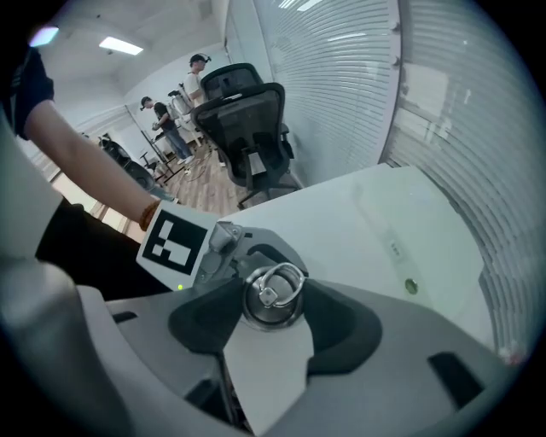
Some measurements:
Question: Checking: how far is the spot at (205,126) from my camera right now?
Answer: 58.0 cm

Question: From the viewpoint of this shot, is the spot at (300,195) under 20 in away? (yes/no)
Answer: Yes

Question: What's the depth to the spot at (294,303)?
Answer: 9.0 cm

